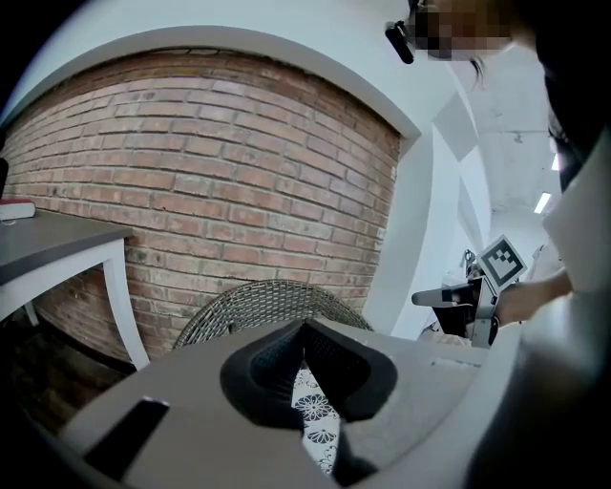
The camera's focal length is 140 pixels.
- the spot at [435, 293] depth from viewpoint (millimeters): 189
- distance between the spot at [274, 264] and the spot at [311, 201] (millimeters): 253
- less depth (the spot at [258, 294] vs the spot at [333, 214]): spot at [258, 294]
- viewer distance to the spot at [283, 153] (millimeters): 420
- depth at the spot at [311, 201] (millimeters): 491
